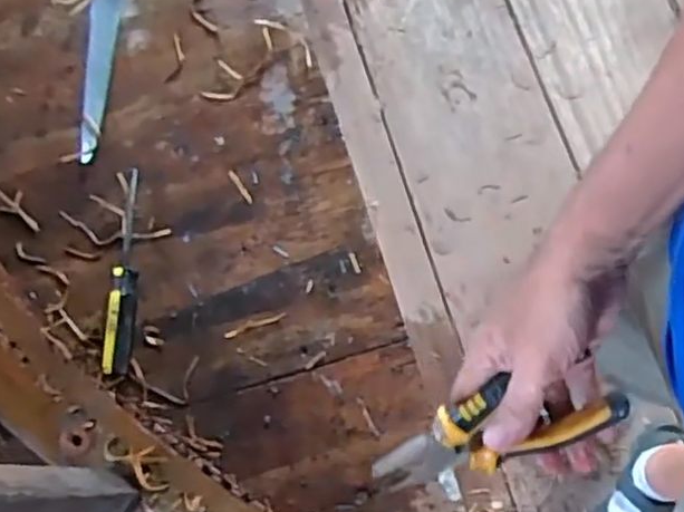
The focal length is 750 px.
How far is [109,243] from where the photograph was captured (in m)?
0.62

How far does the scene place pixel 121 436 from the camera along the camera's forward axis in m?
0.54

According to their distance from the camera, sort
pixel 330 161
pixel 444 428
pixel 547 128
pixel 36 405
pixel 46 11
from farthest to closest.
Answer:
pixel 547 128 > pixel 46 11 > pixel 330 161 > pixel 36 405 > pixel 444 428

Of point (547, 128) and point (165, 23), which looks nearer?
point (165, 23)

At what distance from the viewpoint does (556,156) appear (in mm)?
1336

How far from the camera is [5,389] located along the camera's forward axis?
55.3cm

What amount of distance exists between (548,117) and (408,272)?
383 mm

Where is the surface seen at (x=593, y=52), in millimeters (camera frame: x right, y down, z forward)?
(472, -381, 1401)

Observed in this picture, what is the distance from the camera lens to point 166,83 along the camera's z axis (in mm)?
662

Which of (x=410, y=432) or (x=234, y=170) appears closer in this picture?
(x=410, y=432)

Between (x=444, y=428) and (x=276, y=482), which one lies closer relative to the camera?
(x=444, y=428)

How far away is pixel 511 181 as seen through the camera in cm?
134.2

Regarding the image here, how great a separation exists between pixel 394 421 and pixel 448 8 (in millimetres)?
1090

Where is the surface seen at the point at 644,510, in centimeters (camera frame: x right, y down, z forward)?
(45.1, 38.0, 110.0)

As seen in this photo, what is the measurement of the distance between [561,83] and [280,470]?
1059 mm

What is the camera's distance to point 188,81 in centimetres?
66.1

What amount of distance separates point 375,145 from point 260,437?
89.6cm

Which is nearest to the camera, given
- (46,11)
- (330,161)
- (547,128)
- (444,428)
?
(444,428)

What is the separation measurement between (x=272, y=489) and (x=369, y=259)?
19.1 cm

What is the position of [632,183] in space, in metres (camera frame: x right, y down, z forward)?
(0.158, -0.039, 0.404)

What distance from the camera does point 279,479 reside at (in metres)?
0.56

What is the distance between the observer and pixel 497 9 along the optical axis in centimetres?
143.0

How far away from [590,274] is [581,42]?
3.638 ft
